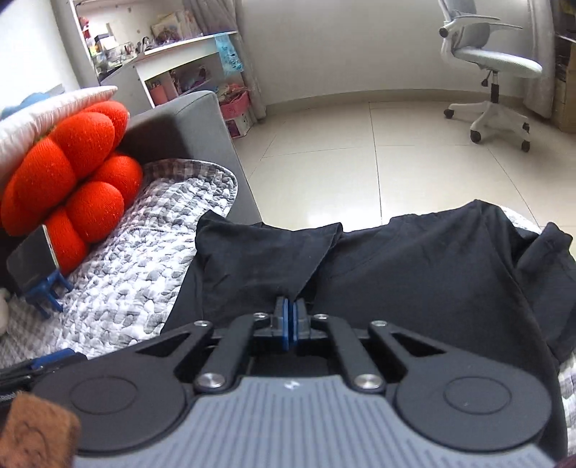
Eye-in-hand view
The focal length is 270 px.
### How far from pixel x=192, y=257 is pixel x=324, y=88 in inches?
71.3 in.

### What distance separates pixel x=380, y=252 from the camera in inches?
9.4 in.

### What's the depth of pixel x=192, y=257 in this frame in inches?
12.5 in.

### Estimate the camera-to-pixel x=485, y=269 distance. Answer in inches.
7.1 in.

